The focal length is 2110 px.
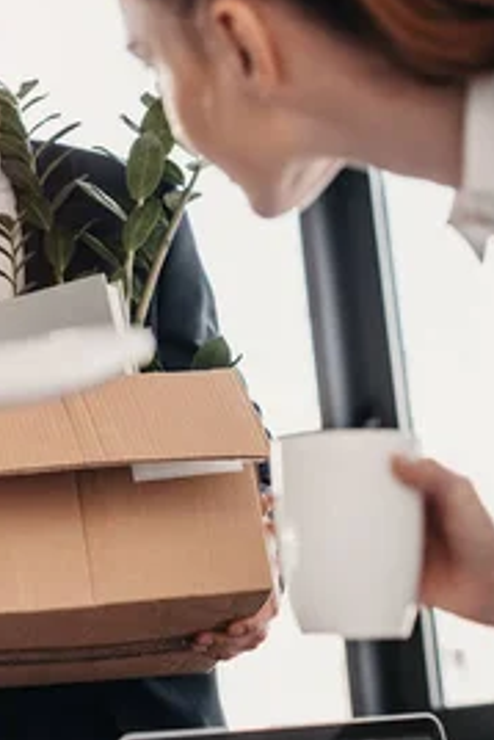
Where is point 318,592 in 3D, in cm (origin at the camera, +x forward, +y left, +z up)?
(126, -4, -13)

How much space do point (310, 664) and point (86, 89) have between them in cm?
113

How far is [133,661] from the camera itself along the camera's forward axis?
1.95 metres

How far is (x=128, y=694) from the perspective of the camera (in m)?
2.05

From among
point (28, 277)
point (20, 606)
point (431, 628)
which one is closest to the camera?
point (20, 606)

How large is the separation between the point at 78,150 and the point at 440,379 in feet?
4.64

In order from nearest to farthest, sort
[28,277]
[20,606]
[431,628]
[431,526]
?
[431,526] < [20,606] < [28,277] < [431,628]

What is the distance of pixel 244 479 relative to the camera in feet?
6.11

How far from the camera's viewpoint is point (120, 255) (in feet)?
6.84

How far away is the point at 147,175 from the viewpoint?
1988mm

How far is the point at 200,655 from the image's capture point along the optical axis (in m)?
1.96

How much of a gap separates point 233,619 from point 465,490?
2.02 feet

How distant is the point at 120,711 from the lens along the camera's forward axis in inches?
80.2

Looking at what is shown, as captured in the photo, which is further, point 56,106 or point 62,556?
point 56,106

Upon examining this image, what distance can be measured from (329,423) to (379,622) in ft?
7.67

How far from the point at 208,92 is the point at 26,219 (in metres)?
0.90

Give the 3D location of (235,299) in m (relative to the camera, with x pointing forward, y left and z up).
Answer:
(3.71, 0.02, 0.12)

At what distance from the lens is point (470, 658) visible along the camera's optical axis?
3461 millimetres

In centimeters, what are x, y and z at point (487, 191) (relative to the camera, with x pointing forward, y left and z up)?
(119, -13, 10)

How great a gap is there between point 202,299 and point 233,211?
4.93 ft

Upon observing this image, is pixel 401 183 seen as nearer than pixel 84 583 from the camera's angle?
No

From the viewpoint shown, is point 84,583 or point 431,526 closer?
point 431,526

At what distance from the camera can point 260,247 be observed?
3.70 m
